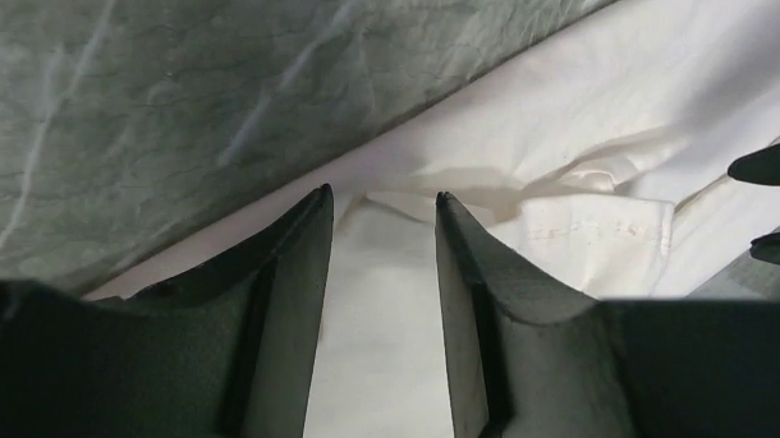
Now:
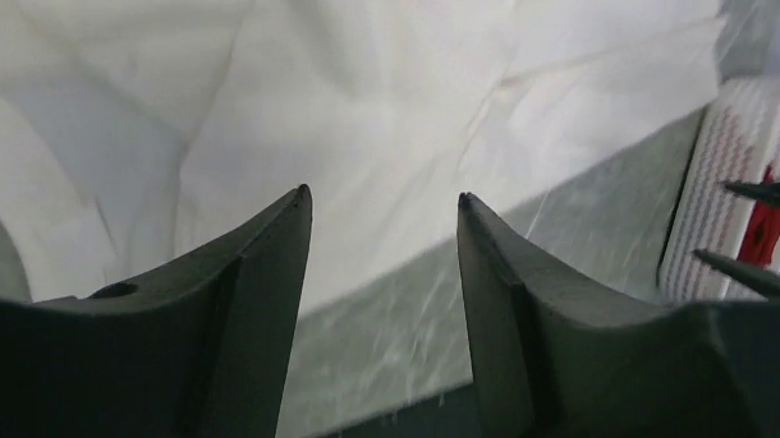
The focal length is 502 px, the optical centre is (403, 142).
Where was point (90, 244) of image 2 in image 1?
out of view
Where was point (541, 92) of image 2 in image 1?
[679, 224]
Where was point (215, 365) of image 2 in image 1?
on the gripper
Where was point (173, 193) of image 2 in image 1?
out of view
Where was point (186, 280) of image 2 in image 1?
on the gripper
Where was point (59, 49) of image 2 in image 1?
out of view
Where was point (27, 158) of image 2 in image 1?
out of view
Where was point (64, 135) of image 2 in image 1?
out of view
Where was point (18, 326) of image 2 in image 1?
on the gripper
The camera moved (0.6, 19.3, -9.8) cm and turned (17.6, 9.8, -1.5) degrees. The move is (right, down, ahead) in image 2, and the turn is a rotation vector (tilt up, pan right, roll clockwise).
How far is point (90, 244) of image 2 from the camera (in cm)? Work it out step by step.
In image 1: out of view, so can't triangulate
Depth by eye ≈ 22.9 cm
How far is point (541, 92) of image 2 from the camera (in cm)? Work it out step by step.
In image 1: (679, 224)
Lens distortion: small
With the camera's turn undone = (679, 224) rotated by (-17.6, -9.8, 1.5) degrees = (593, 389)
Shift in y = 389 − 92 = 297 px
Pixels from centre = 389 − 142 = 247 px
Depth = (focal length × move down − pixels from centre × move ahead) ÷ shift = (502 × 19.3 − 247 × (-9.8)) ÷ 297 = (9688.6 − (-2420.6)) ÷ 297 = 12109.2 ÷ 297 = 40.8 cm
